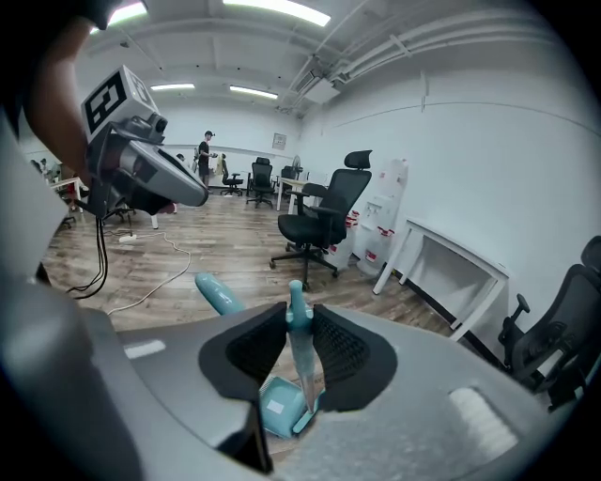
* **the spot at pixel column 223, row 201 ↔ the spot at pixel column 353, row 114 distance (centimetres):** 319
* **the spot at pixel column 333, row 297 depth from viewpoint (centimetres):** 109
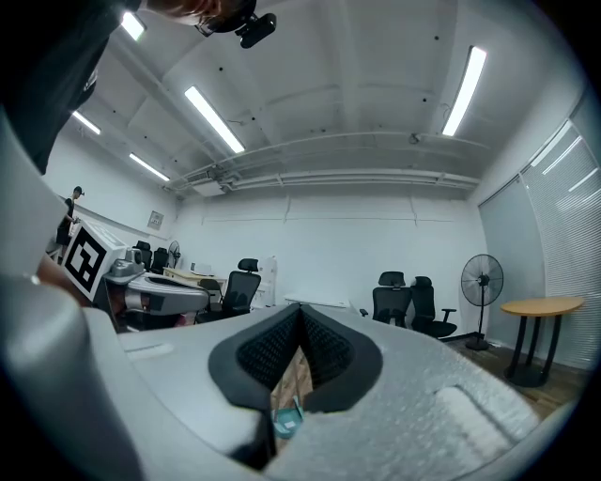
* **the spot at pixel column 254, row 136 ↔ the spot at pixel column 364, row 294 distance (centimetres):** 337
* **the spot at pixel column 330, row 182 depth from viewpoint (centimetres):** 223
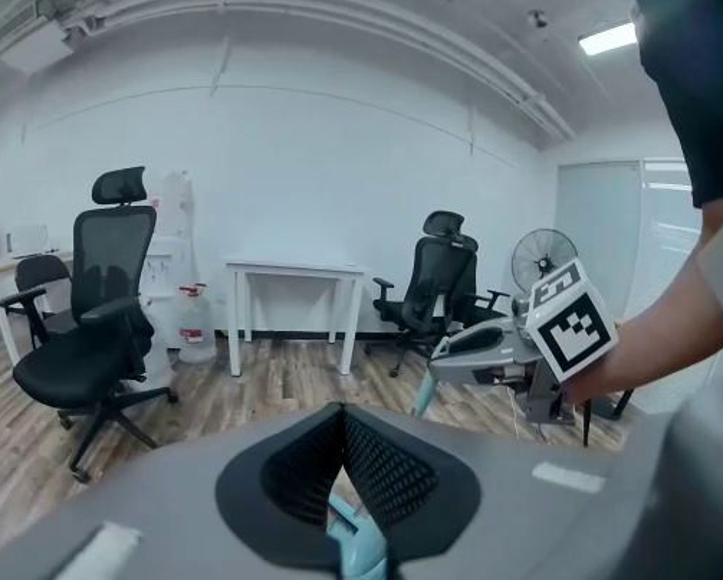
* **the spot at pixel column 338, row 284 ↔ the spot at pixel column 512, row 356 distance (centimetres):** 160
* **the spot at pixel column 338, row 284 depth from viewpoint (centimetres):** 174
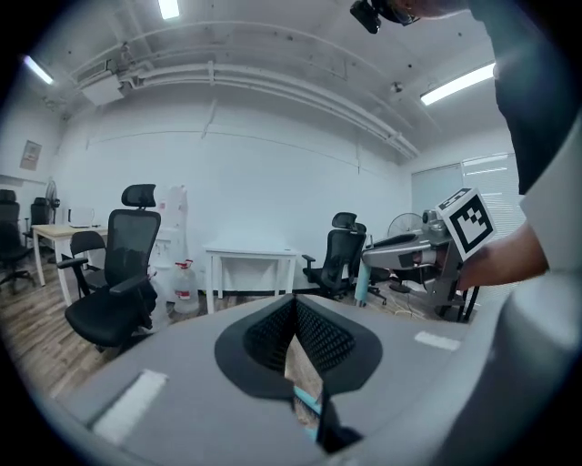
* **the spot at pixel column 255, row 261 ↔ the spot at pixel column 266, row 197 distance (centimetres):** 79
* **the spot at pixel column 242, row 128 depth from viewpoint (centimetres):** 146
